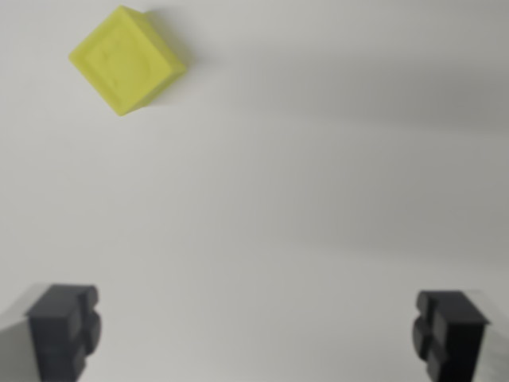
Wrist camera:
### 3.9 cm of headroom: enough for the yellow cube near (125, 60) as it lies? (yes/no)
No.

